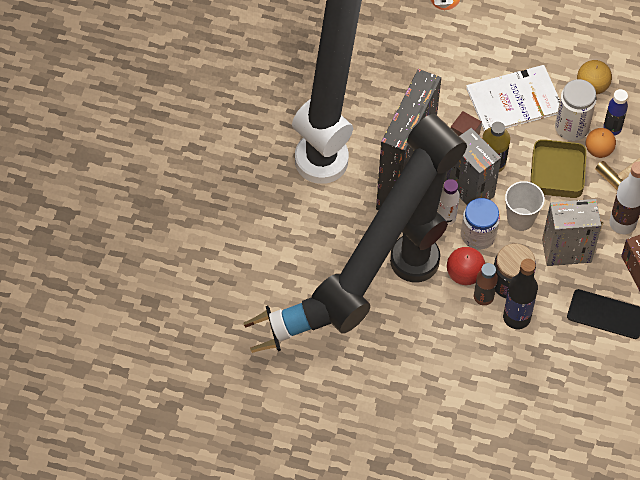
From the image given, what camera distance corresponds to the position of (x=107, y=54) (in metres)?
4.762

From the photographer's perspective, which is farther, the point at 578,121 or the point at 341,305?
the point at 578,121

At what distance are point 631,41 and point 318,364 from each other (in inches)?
43.20

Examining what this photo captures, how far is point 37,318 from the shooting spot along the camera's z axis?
4430 millimetres

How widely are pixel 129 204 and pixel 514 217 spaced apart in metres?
0.839

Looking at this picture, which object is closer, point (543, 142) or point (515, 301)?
point (515, 301)

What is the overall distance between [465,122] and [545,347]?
21.79 inches

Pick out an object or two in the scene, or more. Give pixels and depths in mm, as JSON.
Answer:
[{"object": "bottle", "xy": [521, 296], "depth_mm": 4310}, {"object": "box", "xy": [475, 169], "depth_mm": 4435}]

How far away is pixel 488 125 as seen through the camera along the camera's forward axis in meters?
4.670

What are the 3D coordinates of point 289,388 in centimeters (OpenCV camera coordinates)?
(-6.4, 31.0, 435.9)

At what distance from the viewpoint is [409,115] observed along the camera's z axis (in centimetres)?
435.9

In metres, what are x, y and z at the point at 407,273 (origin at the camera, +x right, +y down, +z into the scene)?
(0.187, 0.072, 4.459)

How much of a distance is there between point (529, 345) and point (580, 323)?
0.122m

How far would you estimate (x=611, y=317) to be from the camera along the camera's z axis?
444.3 centimetres

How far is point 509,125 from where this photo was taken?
4.678 m

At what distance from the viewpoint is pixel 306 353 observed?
440.0 cm

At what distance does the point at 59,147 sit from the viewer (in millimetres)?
4639

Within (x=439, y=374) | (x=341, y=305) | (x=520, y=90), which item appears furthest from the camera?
(x=520, y=90)
